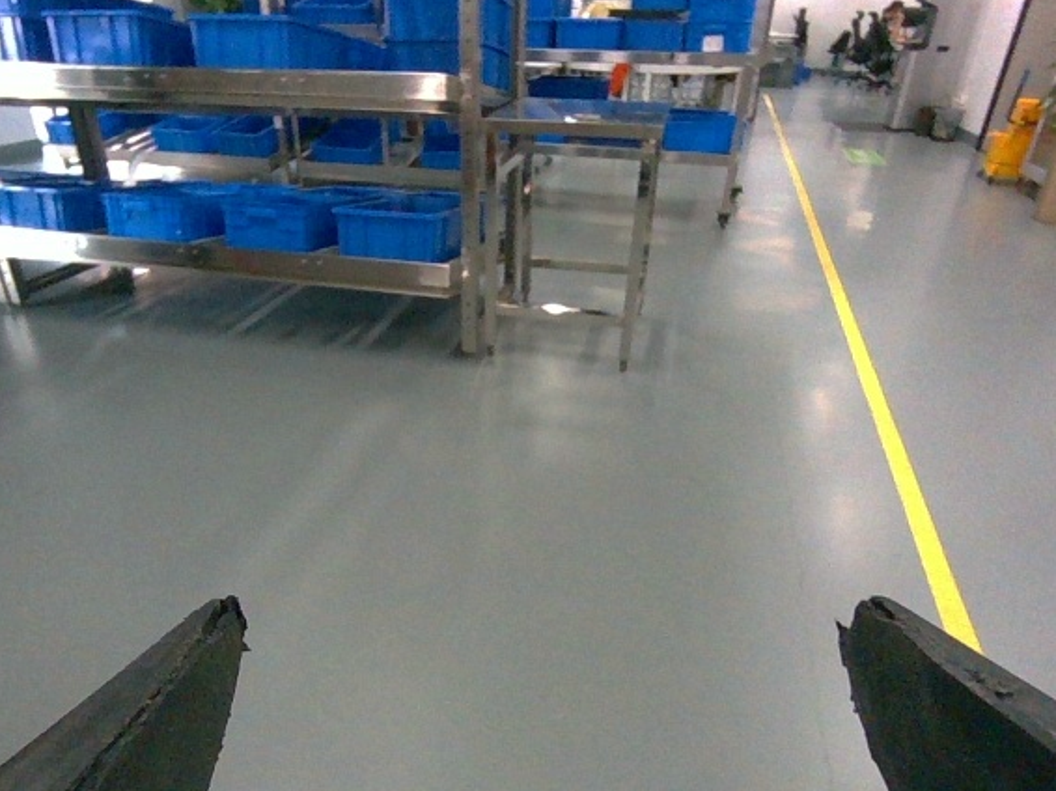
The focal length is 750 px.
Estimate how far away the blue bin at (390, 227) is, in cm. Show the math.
True size ≈ 39.2 cm
Edge pixels: (338, 227), (461, 227)
Size in pixels = 461 − 338 = 123 px
Distance = focal length × true size ÷ size in pixels = 750 × 39.2 ÷ 123 = 239.0 cm
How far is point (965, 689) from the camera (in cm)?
8.0
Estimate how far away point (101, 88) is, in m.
2.33
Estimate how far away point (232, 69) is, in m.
2.20
